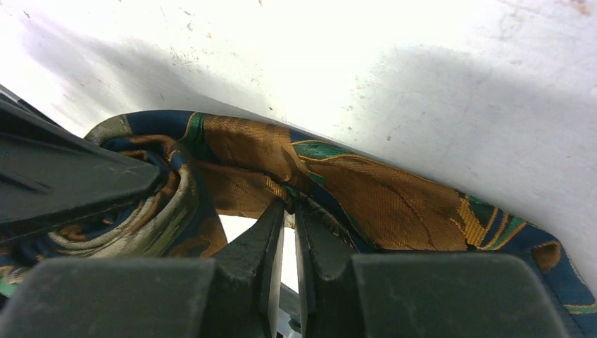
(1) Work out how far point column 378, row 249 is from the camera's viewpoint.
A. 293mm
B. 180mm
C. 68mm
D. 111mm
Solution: D
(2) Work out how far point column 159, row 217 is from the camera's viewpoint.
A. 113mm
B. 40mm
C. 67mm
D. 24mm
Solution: A
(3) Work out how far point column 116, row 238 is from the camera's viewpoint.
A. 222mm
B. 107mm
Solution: B
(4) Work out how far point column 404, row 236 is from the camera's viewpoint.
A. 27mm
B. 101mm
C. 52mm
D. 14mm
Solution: B
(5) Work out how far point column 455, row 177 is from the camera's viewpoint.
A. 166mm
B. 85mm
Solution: B
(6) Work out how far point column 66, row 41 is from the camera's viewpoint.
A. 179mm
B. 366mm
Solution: A
